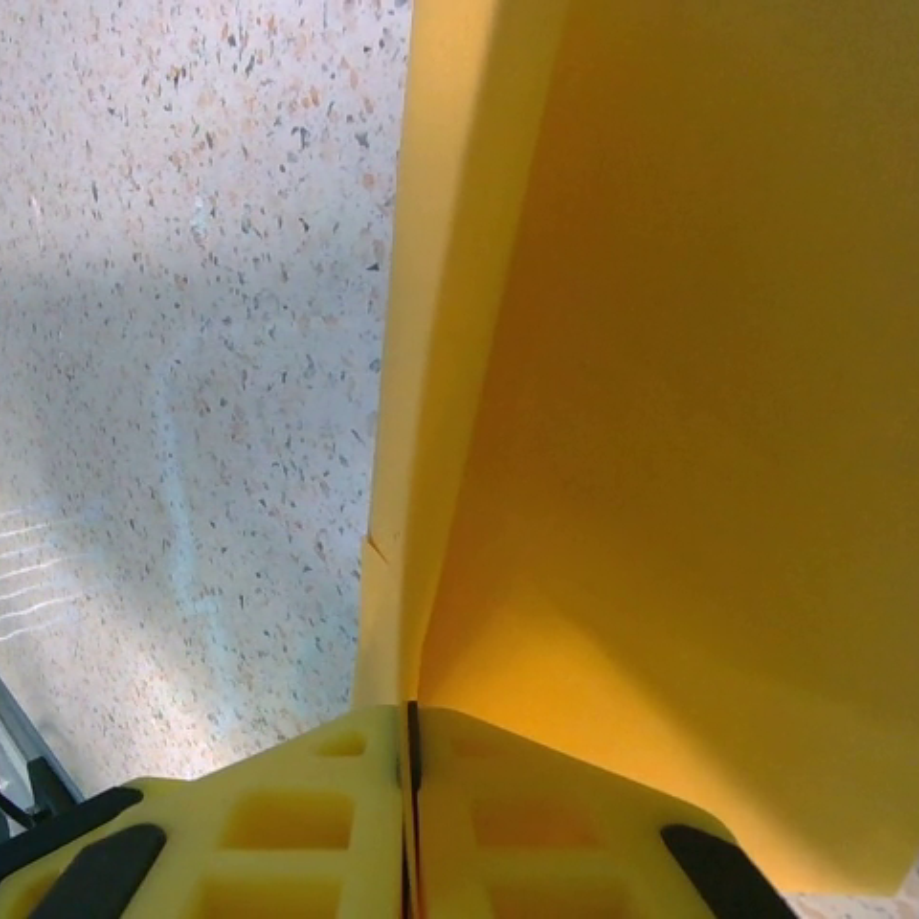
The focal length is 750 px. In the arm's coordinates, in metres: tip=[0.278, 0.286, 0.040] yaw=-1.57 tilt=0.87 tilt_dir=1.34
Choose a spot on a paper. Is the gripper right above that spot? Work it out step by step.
Paper: pixel (705, 477)
Where the gripper would land: (562, 660)
Error right in the picture ≈ 0.019 m
Error up in the picture ≈ 0.033 m
Picture right, in the arm's axes = (cos(yaw), sin(yaw)) = (cos(-1.57), sin(-1.57)) = (0.001, -1.000)
Picture up, in the arm's axes = (-sin(yaw), cos(yaw)) = (1.000, 0.001)
Move = error right · picture right + error up · picture up = 0.019 · (0.001, -1.000) + 0.033 · (1.000, 0.001) = (0.033, -0.019) m
Goal = tip + move = (0.278, 0.286) + (0.033, -0.019) = (0.311, 0.267) m
Distance to move = √(0.033² + (-0.019)²) = 0.038 m
Lined up (within 0.02 m)? 0.038 ≥ 0.02, so no
